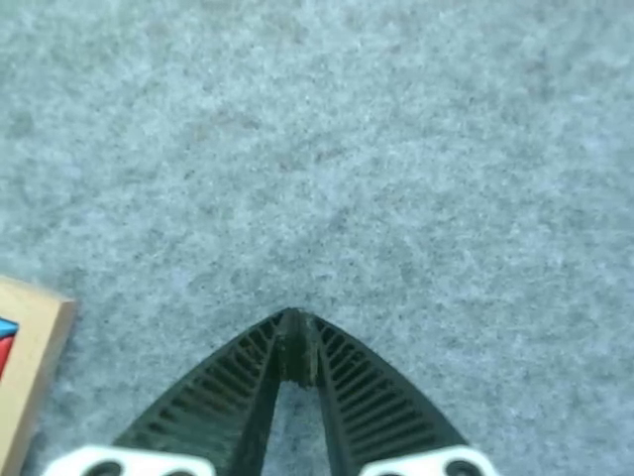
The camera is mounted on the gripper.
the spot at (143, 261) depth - 13.1 centimeters
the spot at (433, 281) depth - 12.8 centimeters
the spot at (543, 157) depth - 13.2 centimeters
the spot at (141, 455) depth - 7.4 centimeters
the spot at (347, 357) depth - 10.4 centimeters
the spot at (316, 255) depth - 12.9 centimeters
